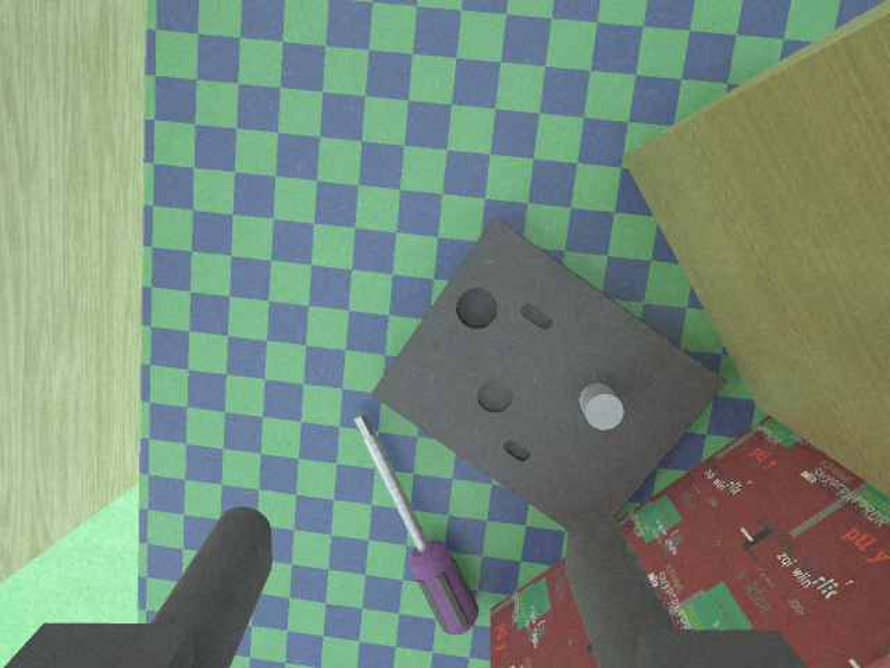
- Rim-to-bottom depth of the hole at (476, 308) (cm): 1
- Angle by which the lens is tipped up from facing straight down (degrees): 11
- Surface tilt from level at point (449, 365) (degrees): 0
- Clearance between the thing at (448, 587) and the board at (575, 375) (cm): 1
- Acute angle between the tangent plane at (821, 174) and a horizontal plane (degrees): 90
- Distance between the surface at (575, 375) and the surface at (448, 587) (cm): 11
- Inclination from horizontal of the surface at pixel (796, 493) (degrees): 90
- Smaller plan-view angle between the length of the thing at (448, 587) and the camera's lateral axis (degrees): 65
